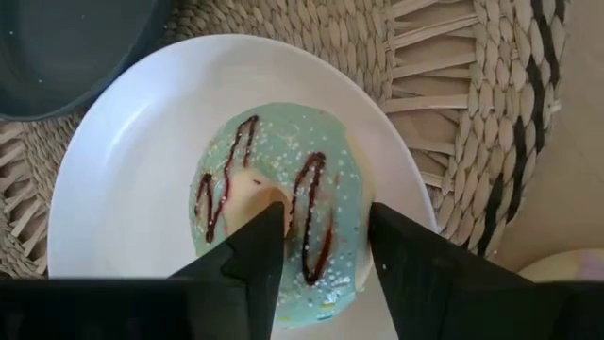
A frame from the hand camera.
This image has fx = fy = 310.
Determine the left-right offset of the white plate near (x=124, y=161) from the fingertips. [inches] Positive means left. +4.4
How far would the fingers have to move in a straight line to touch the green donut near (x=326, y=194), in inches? 0.6
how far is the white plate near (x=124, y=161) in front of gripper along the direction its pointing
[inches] 2.6
